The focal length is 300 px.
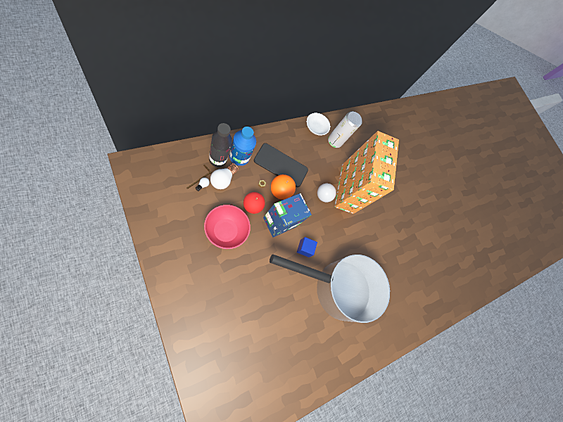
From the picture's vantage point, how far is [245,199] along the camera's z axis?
0.822 m

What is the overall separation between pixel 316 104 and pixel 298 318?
4.232ft

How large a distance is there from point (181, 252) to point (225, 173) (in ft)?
0.766

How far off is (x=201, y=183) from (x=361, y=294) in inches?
21.46

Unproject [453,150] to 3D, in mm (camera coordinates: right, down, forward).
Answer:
(660, -231, 1169)

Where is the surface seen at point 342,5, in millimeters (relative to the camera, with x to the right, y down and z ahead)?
(220, -744, 1102)

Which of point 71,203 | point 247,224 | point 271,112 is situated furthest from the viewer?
point 271,112

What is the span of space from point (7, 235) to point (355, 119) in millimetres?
1444

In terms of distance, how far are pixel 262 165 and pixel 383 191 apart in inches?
13.83

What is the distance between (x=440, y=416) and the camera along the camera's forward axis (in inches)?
60.77

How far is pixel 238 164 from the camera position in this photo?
88.3 cm

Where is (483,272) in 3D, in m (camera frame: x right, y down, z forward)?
(0.684, 0.208, 1.029)

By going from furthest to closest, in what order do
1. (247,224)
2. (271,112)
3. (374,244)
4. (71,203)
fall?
(271,112), (71,203), (374,244), (247,224)

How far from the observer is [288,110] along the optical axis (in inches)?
65.59

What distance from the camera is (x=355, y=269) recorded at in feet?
2.925

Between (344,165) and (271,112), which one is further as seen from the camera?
(271,112)

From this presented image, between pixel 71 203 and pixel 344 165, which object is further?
pixel 71 203

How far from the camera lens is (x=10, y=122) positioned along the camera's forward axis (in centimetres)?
139.2

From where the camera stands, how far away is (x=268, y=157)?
3.015 ft

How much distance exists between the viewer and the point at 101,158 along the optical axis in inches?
57.40

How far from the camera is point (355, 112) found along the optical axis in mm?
904

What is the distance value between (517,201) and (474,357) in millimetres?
1016

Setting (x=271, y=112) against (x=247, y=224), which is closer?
(x=247, y=224)
